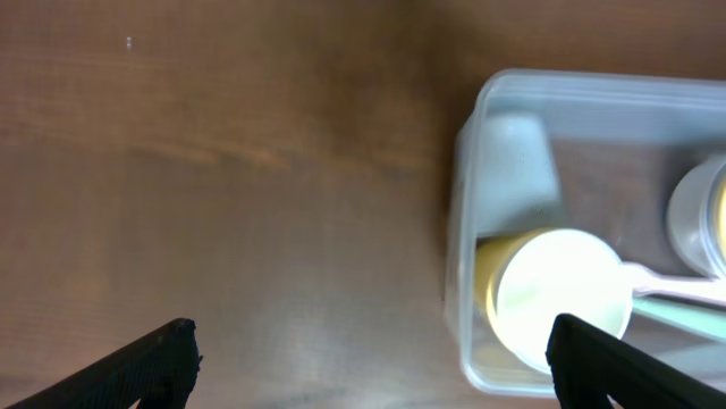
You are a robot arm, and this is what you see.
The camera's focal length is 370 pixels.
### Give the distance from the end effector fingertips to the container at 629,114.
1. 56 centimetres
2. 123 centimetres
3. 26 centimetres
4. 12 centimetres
3

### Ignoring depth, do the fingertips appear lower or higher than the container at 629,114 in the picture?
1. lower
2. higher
1

